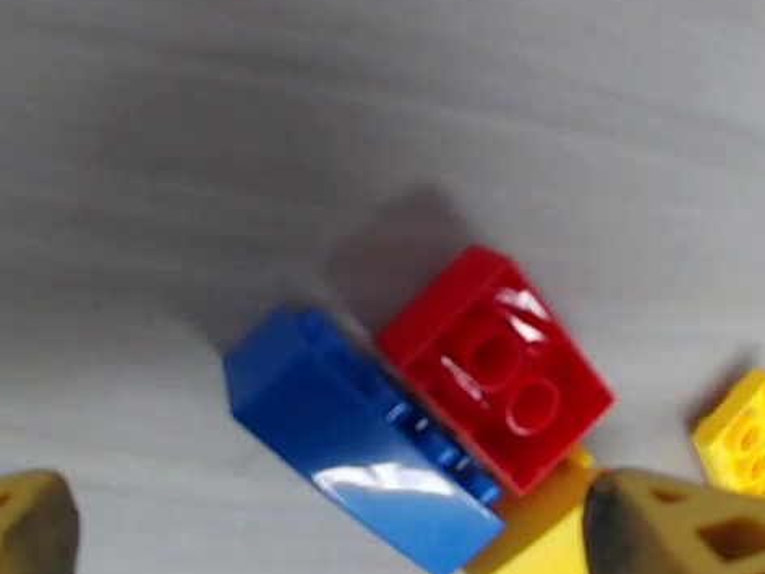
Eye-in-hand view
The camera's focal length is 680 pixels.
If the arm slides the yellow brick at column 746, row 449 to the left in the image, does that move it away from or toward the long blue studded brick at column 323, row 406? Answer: toward
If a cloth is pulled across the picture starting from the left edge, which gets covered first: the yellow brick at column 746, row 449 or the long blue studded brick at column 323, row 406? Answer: the long blue studded brick
